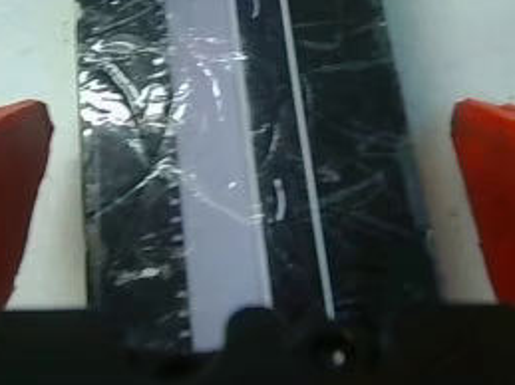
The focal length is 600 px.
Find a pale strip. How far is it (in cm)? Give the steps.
Location: (245, 135)
Opposite edges: (178, 158), (254, 151)
Apparent size = √((254 - 178)² + (158 - 151)²) = 76 px
True size ≈ 1.3 cm
Distance = focal length · true size / apparent size = 600 · 1.3 / 76 = 10.3 cm
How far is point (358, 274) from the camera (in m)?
0.095
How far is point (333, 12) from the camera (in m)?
0.108
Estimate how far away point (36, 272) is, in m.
0.124
